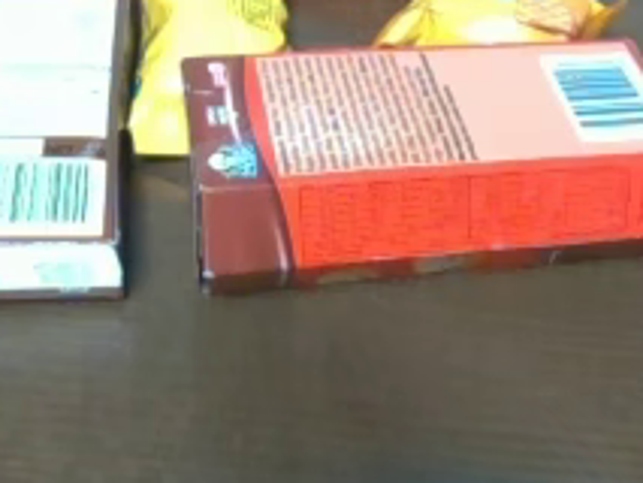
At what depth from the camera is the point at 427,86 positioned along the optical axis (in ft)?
0.939

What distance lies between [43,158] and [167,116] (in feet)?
0.159

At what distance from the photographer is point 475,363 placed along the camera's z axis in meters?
0.270

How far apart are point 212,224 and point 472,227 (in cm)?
7.1

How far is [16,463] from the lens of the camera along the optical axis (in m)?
0.240

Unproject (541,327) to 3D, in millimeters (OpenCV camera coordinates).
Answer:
(64, 25, 280)

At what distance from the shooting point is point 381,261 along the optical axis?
0.894ft

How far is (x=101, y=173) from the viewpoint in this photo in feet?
0.902

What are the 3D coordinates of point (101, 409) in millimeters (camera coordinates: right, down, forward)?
(-57, 44, 253)

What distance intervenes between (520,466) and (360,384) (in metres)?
0.048

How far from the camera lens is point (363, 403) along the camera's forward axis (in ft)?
0.845

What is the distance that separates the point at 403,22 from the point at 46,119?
0.135m

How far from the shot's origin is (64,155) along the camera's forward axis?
27.9 centimetres

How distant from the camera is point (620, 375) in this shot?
0.269m

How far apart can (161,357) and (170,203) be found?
0.200ft

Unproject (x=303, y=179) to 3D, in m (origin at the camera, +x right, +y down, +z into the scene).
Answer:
(-0.004, -0.015, 0.256)

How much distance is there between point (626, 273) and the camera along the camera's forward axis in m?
0.298
